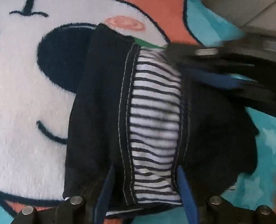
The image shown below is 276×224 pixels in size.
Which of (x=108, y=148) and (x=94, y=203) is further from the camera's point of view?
(x=108, y=148)

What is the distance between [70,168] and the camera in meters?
0.111

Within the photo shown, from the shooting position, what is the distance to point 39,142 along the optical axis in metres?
0.115

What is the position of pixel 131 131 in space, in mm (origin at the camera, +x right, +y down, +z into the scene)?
(-4, 14, 118)

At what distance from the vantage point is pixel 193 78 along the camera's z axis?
5.04 inches

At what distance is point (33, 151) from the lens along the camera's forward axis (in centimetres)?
11.1

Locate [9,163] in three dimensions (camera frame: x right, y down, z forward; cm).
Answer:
(-10.3, 3.8, 10.1)

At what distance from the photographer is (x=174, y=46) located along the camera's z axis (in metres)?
0.119

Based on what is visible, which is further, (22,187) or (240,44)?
(22,187)

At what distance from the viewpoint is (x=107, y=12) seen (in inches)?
7.08

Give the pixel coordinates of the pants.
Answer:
(148, 119)

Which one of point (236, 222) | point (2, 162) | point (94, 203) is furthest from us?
point (2, 162)

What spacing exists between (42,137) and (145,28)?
0.542 feet

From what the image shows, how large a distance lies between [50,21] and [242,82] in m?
0.204

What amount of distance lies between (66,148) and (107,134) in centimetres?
3.4

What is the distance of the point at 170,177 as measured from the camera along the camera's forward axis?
117 mm

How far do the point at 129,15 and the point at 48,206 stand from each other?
219 millimetres

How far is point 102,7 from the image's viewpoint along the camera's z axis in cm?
18.0
